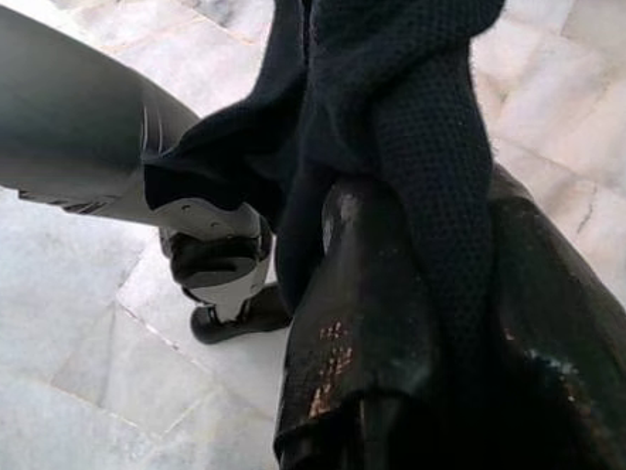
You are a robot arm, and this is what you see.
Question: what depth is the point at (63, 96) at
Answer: 257 mm

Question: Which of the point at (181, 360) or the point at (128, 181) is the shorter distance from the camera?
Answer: the point at (128, 181)

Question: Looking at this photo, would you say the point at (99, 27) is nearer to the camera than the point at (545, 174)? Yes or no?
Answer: no

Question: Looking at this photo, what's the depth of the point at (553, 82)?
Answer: 951 mm

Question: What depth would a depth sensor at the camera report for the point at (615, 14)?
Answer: 991 mm

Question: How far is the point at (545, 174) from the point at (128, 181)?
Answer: 758 mm

